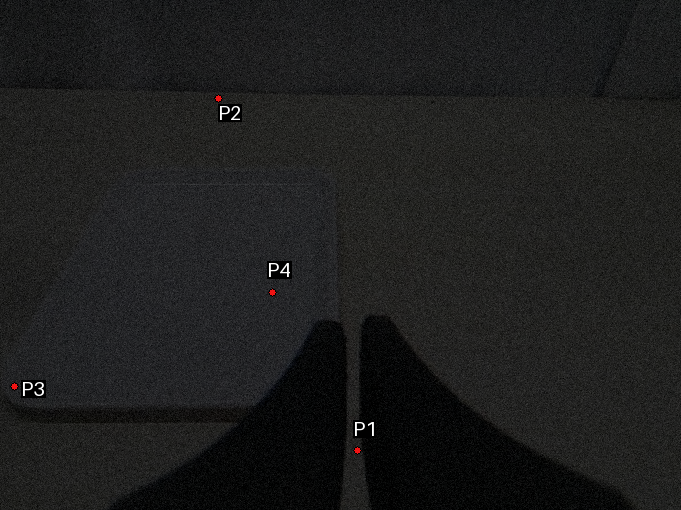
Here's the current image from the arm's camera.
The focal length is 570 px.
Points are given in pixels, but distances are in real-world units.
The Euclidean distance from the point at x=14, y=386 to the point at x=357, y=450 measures 20 cm.
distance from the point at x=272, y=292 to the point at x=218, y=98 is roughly 39 cm
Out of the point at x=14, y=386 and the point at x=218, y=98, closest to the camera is the point at x=14, y=386.
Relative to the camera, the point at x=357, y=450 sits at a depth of 33 cm.
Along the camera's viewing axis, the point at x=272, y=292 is 42 cm out.
